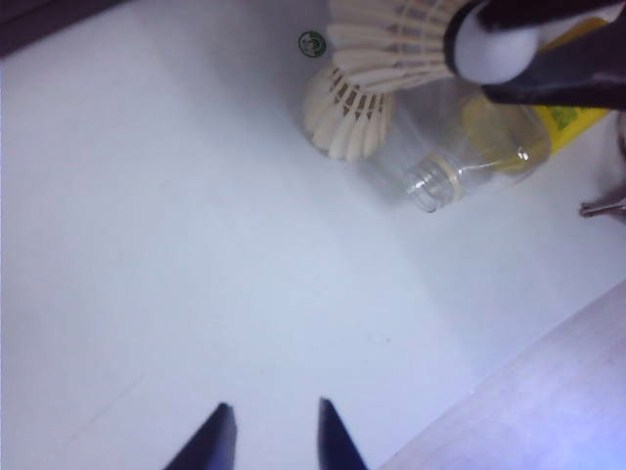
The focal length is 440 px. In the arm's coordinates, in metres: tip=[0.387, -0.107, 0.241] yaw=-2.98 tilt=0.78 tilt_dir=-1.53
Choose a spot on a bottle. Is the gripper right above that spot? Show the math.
Bottle: pixel (490, 146)
Spot straight below the gripper: (268, 378)
Error right in the image ≈ 0.117 m
Error up in the image ≈ 0.130 m
Image right, in the arm's axes = (cos(yaw), sin(yaw)) = (cos(-2.98), sin(-2.98)) = (-0.987, -0.161)
Image up, in the arm's axes = (-sin(yaw), cos(yaw)) = (0.161, -0.987)
Move = error right × image right + error up × image up = 0.117 × (-0.987, -0.161) + 0.130 × (0.161, -0.987) = (-0.095, -0.147) m
New position = tip + move = (0.387, -0.107) + (-0.095, -0.147) = (0.292, -0.254) m
Distance to move = √((-0.095)² + (-0.147)²) = 0.175 m
Lined up (within 0.02 m)? 0.175 ≥ 0.02, so no
